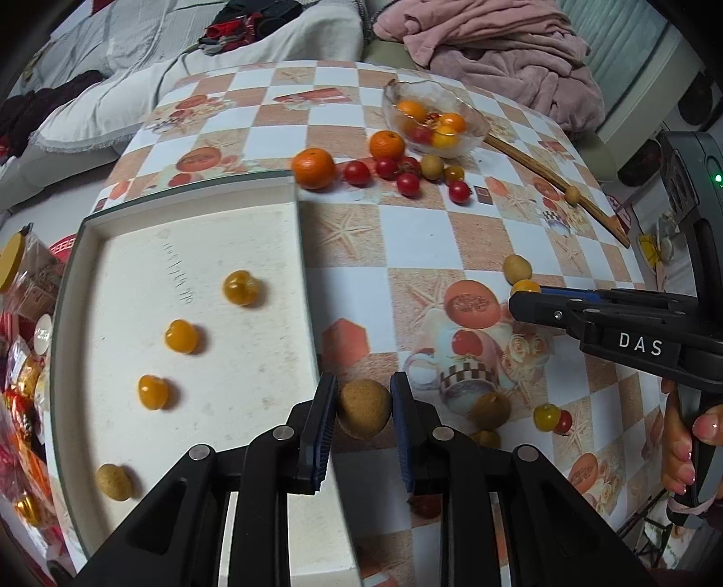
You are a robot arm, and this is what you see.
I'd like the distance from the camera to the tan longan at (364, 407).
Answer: The camera sees the tan longan at (364, 407) at a depth of 4.1 in.
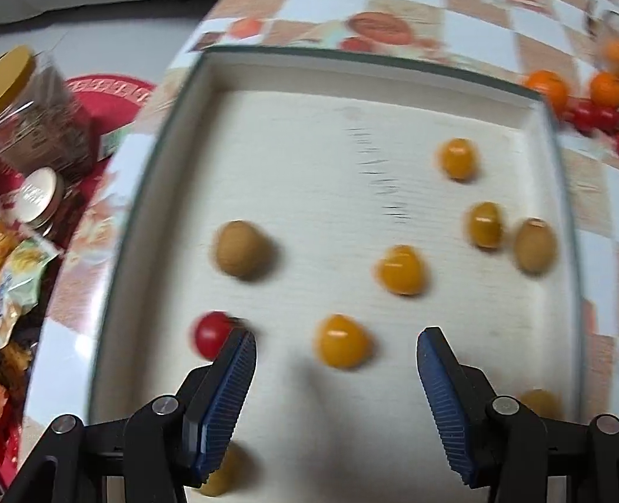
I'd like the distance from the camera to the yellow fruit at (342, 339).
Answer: The camera sees the yellow fruit at (342, 339) at a depth of 5.5 in.
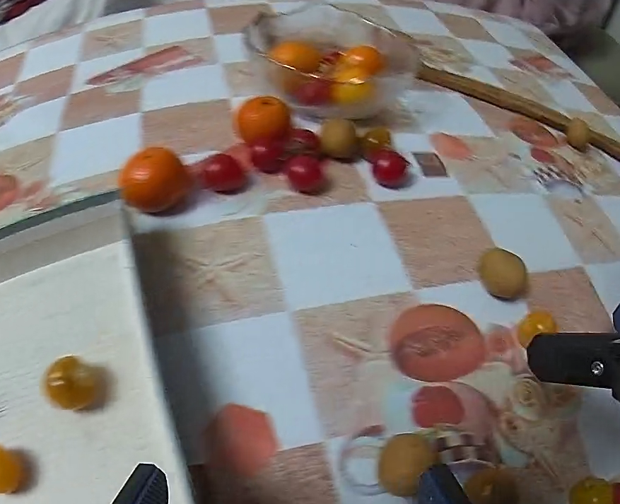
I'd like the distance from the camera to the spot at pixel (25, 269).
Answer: The camera sees the spot at pixel (25, 269) at a depth of 8.0 in.
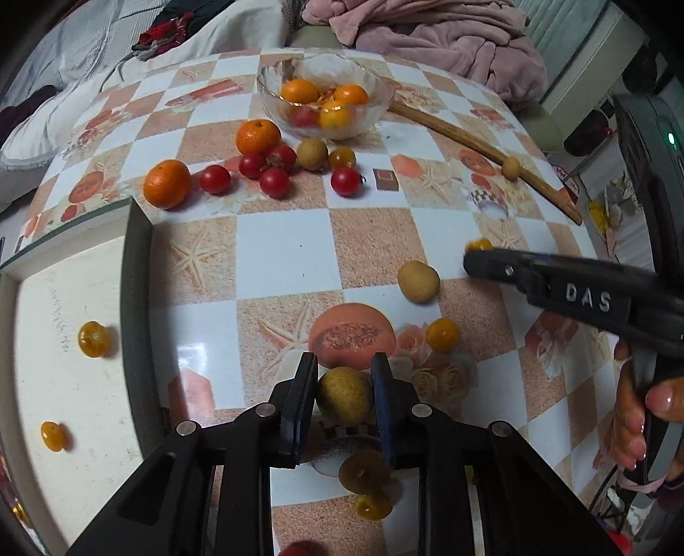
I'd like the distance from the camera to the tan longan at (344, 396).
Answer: The camera sees the tan longan at (344, 396) at a depth of 4.0 in.
